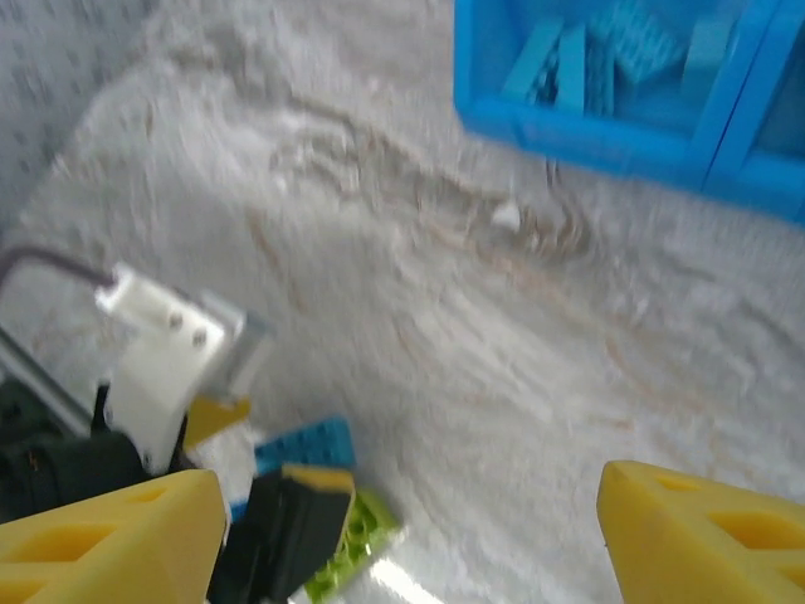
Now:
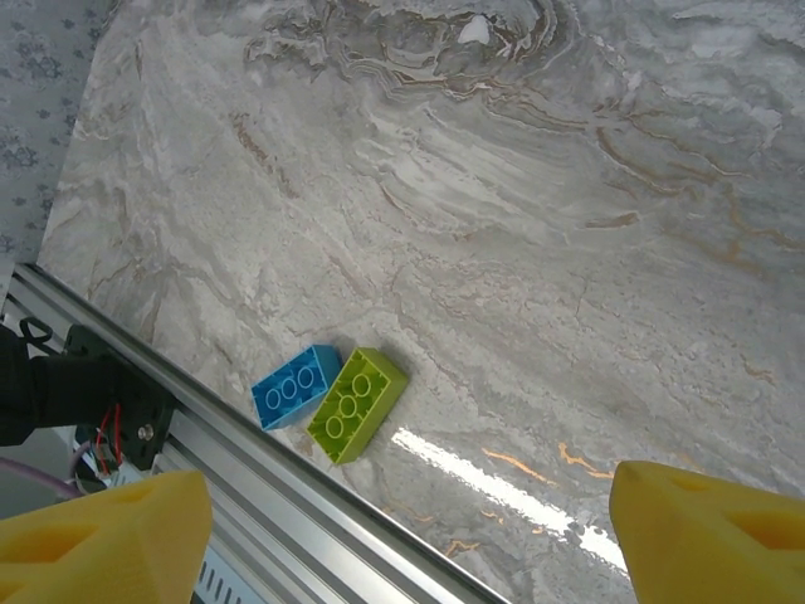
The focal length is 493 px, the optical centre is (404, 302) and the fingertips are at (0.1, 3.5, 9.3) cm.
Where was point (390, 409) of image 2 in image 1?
[379, 555]
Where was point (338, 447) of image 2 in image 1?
[321, 588]
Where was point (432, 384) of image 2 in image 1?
[424, 537]
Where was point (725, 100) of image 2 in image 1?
[713, 345]
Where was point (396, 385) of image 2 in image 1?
[389, 532]
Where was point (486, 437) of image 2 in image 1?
[472, 601]
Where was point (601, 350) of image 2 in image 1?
[590, 539]
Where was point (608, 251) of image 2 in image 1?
[605, 448]
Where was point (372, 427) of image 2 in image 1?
[358, 570]
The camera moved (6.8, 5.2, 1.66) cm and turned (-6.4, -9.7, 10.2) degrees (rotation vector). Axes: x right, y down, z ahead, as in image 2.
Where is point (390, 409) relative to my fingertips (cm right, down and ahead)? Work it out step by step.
Match in image 1: (379, 555)
Lens distortion: small
Corrected for the turn = (379, 555) rotated by (6.4, 9.7, -10.2) degrees = (501, 485)
Parallax in x = 501 - 390 = 111 px
Pixels from centre = 501 - 404 = 97 px
Depth = (focal length · move right - pixels from centre · move ahead) / parallax = (493 · 6.8 - 97 · 1.66) / 111 = (3352.4 - 161.02) / 111 = 3191.38 / 111 = 28.8 cm
Right of the camera = (x - centre x) · depth / focal length = (390 - 404) · 28.8 / 493 = -0.8 cm
Down from the camera = (y - centre y) · depth / focal length = (409 - 302) · 28.8 / 493 = 6.3 cm
From the fingertips = (right, down, depth) - fingertips = (-0.8, 6.3, 28.8) - (0.1, 3.5, 9.3) = (-0.9, 2.8, 19.5) cm
If I closed now, would that point be between the fingertips? no
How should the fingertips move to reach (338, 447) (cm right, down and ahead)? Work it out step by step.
Match in image 1: (321, 588)
Lens distortion: small
Corrected for the turn = (321, 588) rotated by (6.4, 9.7, -10.2) degrees = (451, 520)
Parallax in x = 451 - 338 = 113 px
Pixels from centre = 451 - 404 = 47 px
Depth = (focal length · move right - pixels from centre · move ahead) / parallax = (493 · 6.8 - 47 · 1.66) / 113 = (3352.4 - 78.02) / 113 = 3274.38 / 113 = 29.0 cm
Right of the camera = (x - centre x) · depth / focal length = (338 - 404) · 29.0 / 493 = -3.9 cm
Down from the camera = (y - centre y) · depth / focal length = (447 - 302) · 29.0 / 493 = 8.5 cm
From the fingertips = (right, down, depth) - fingertips = (-3.9, 8.5, 29.0) - (0.1, 3.5, 9.3) = (-4.0, 5.0, 19.7) cm
If I closed now, would that point be between the fingertips? no
